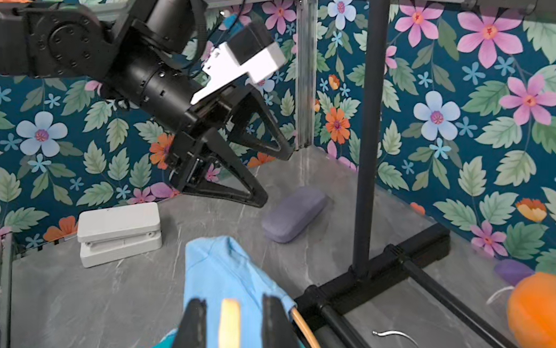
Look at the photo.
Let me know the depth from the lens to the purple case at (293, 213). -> 71.9 cm
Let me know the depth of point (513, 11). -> 53.8 cm
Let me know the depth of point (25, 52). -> 26.5 cm
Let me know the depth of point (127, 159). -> 75.9 cm
